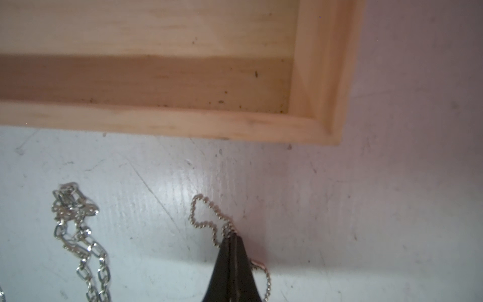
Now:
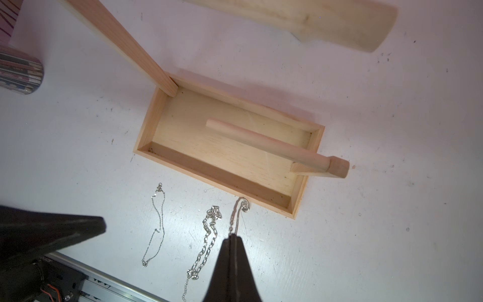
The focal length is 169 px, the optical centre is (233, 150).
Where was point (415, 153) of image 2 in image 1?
out of view
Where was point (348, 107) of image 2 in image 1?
out of view
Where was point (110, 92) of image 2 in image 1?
out of view
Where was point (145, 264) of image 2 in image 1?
out of view
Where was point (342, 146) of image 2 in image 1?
out of view
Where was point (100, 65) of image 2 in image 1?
out of view
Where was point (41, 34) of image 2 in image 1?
out of view
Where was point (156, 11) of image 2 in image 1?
out of view
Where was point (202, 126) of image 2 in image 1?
out of view
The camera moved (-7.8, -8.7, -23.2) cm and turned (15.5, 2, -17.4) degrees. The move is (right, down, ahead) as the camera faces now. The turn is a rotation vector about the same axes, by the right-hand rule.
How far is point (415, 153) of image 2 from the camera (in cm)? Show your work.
Same point in image 1: out of view, so can't triangulate
Estimated depth ≈ 30.1 cm
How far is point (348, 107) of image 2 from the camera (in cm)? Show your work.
Same point in image 1: out of view, so can't triangulate
Estimated depth ≈ 31.7 cm
